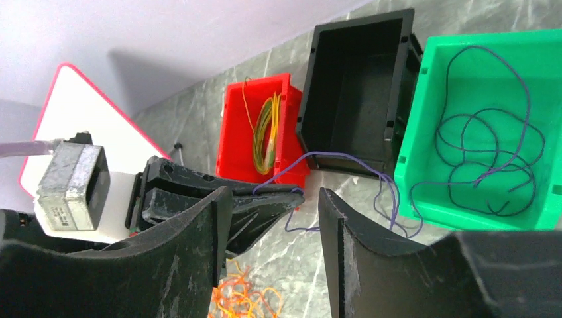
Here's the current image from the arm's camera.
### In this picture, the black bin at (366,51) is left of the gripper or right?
Right

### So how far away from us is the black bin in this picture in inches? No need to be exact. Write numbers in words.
Fifteen inches

